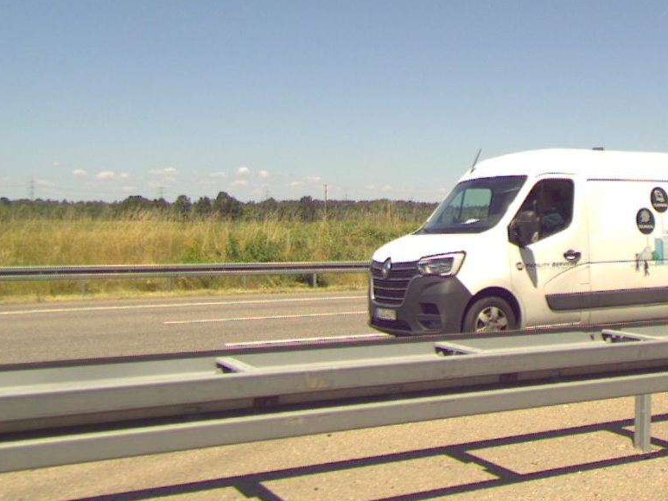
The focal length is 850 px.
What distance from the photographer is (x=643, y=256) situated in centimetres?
1050

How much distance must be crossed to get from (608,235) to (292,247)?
15.9 meters

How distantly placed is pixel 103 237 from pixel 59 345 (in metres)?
15.1

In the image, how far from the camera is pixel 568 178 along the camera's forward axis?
12.1 m

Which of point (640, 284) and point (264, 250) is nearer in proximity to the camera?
point (640, 284)

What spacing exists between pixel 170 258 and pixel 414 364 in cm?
1845

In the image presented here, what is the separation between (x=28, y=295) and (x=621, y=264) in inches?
555

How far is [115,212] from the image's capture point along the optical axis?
1073 inches

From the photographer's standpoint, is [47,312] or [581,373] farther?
[47,312]

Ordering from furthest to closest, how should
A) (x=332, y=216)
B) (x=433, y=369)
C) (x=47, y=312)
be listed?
(x=332, y=216) > (x=47, y=312) > (x=433, y=369)

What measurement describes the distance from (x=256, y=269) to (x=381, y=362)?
21.1m

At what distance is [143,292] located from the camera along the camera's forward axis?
2024 cm

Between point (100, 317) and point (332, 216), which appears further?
point (332, 216)

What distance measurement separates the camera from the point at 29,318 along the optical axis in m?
14.5

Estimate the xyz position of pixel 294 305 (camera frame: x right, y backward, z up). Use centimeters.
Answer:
(-69, -1601, -96)

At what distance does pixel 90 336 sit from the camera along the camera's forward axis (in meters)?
11.4

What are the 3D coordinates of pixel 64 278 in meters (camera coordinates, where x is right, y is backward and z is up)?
(-6.88, -23.17, -0.66)

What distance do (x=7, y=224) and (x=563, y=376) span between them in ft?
75.5

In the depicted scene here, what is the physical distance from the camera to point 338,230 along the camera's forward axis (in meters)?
28.6

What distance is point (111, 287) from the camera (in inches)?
838

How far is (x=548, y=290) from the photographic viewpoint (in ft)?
34.1

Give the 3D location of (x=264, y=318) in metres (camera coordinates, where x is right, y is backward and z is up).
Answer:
(-1.04, -13.60, -1.01)

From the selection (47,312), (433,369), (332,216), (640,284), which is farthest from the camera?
(332,216)
